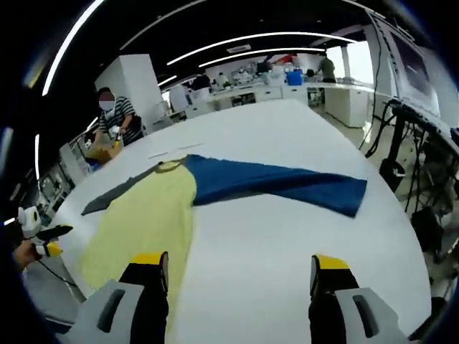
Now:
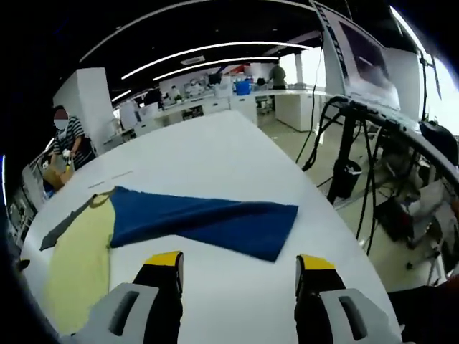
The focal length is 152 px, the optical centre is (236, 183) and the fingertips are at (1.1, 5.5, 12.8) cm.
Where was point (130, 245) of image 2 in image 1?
[217, 203]
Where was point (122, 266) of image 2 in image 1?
[206, 224]
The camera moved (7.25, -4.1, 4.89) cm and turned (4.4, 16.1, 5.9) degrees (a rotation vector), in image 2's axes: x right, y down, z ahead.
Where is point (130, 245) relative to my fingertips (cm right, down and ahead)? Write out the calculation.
In image 1: (217, 203)
Lens distortion: too large to triangulate
Depth by eye ~ 17.9 cm
Right of the camera ~ -16.3 cm
Down from the camera ~ 9.5 cm
Offset = (right, down, depth) - fingertips = (-16.3, 9.5, 17.9) - (1.1, 5.5, 12.8) = (-17.4, 4.0, 5.1) cm
Between the fingers? no
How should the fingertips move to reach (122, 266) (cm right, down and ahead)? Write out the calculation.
In image 1: (206, 224)
Lens distortion: too large to triangulate
Depth by eye ~ 14.3 cm
Right of the camera ~ -15.8 cm
Down from the camera ~ 11.6 cm
Offset = (right, down, depth) - fingertips = (-15.8, 11.6, 14.3) - (1.1, 5.5, 12.8) = (-16.9, 6.1, 1.5) cm
Between the fingers? no
